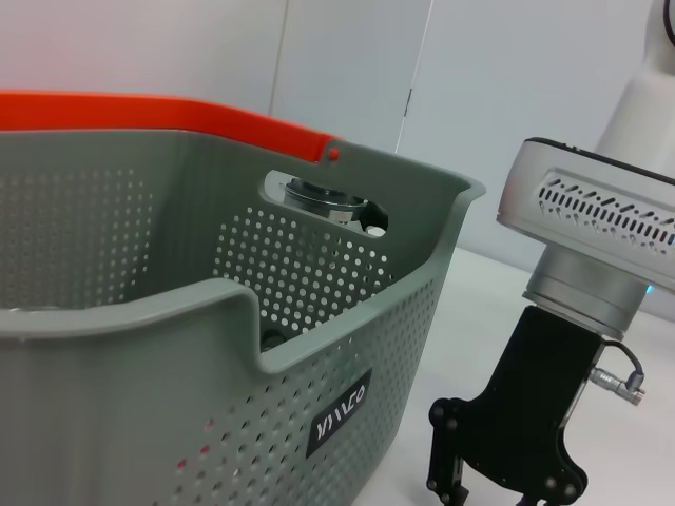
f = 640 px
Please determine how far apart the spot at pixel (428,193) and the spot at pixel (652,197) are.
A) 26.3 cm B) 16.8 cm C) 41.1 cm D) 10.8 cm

B

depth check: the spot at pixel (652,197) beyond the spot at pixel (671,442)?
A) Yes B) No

B

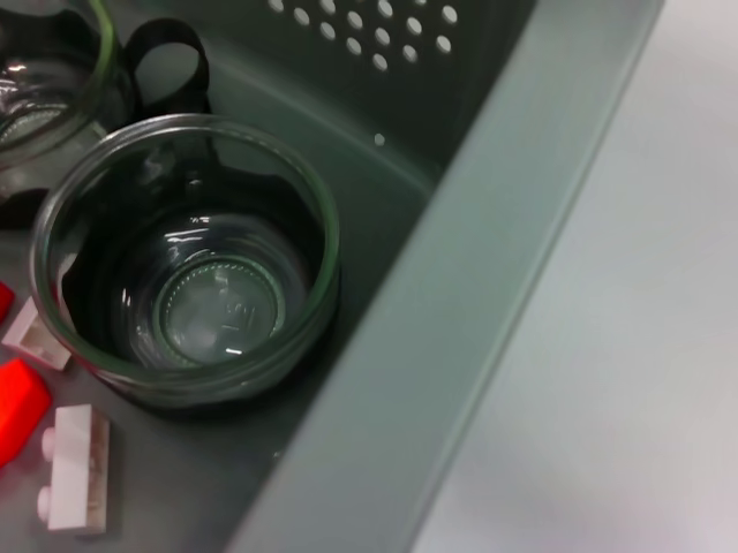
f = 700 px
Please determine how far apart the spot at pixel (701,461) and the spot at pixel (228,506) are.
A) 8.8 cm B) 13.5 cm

B

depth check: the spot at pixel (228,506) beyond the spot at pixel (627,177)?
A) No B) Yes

A

